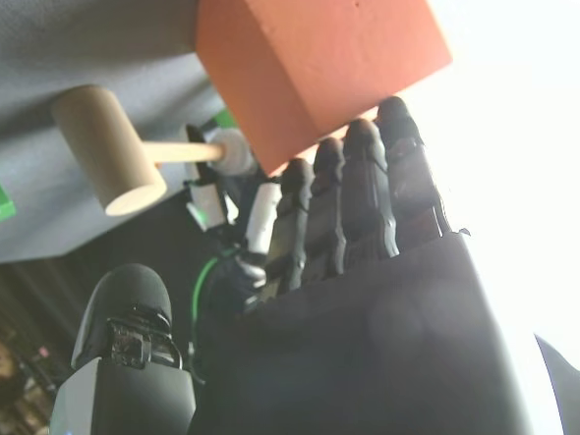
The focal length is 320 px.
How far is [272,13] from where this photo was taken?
154 mm

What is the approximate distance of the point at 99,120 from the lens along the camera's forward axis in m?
0.202

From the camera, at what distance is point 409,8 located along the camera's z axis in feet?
0.586

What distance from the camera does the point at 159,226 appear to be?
30.74 inches

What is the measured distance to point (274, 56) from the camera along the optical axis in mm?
155

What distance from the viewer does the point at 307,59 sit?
157 mm

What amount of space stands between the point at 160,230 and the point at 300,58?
2.310ft

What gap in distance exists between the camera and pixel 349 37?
16.5 cm

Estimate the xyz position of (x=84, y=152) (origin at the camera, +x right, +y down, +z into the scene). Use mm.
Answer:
(-122, -38, 198)

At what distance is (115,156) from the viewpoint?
0.198 metres

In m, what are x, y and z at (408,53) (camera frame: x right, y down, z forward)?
(0.064, -0.088, 0.175)

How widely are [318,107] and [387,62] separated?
0.164 feet

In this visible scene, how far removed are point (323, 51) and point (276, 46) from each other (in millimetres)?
24

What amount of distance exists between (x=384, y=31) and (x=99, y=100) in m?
0.173

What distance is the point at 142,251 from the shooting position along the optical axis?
769mm

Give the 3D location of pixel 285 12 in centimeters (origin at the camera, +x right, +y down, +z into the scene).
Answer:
(-0.2, -9.6, 15.6)

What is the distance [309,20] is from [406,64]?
0.056 meters
